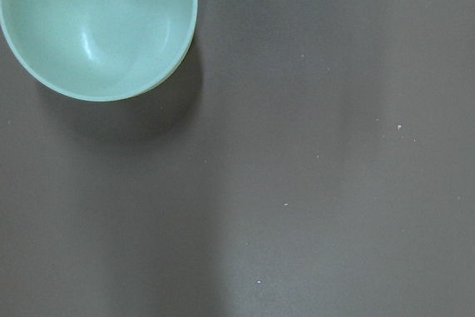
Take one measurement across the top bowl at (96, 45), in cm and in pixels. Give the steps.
True size ≈ 12.3 cm
Edges: (9, 45), (189, 45)
Size in pixels = 189 − 9 = 180 px
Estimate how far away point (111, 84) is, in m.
0.304
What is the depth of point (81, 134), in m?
0.321
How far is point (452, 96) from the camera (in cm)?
32.4
